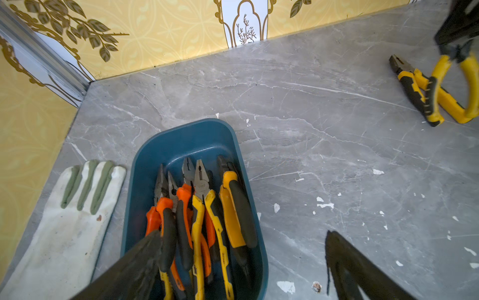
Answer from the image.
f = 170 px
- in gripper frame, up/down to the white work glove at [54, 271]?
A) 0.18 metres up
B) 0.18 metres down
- B
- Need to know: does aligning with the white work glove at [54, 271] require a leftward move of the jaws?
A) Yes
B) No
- A
